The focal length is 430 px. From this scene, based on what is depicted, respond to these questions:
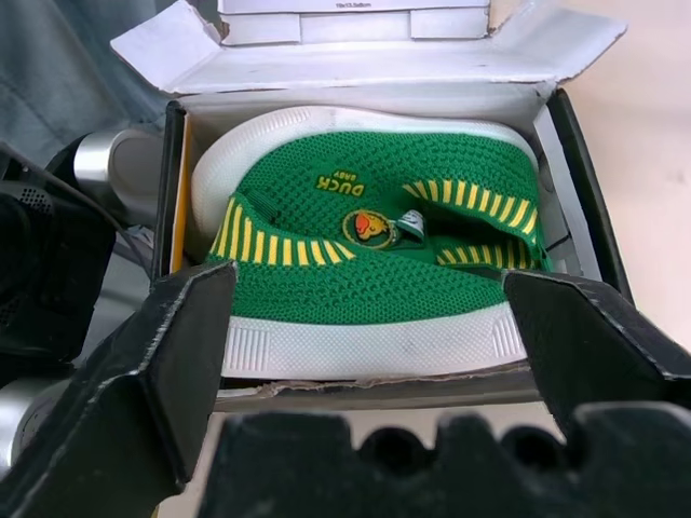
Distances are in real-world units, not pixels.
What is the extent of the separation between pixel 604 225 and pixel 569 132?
0.143 ft

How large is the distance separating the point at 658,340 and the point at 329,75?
0.171 metres

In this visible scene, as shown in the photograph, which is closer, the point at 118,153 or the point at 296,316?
the point at 296,316

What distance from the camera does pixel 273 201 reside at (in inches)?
6.84

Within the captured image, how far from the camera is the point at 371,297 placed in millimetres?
149

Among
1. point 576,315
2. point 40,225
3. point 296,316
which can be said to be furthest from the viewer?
point 40,225

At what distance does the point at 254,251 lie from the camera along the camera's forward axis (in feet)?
0.520

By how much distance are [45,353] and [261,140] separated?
0.270 meters

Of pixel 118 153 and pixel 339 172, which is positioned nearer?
pixel 339 172

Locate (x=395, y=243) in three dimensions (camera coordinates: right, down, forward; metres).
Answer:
(0.023, -0.006, 0.177)

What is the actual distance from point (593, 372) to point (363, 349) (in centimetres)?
8.0

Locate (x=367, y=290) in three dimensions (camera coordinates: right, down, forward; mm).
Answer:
(10, 11, 150)

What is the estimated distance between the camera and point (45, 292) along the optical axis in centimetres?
32.0

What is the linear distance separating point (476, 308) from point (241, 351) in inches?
3.19

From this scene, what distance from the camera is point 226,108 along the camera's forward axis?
0.191 m

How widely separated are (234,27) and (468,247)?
188 mm

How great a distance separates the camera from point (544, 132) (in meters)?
0.186

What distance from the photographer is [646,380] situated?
0.198 ft

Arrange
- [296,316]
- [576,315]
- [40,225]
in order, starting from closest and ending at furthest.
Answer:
[576,315], [296,316], [40,225]

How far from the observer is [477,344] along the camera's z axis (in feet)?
0.460

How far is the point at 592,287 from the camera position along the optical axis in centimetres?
7.5

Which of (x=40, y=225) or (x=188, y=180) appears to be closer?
(x=188, y=180)

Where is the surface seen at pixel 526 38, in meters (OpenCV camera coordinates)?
(0.100, -0.119, 0.227)
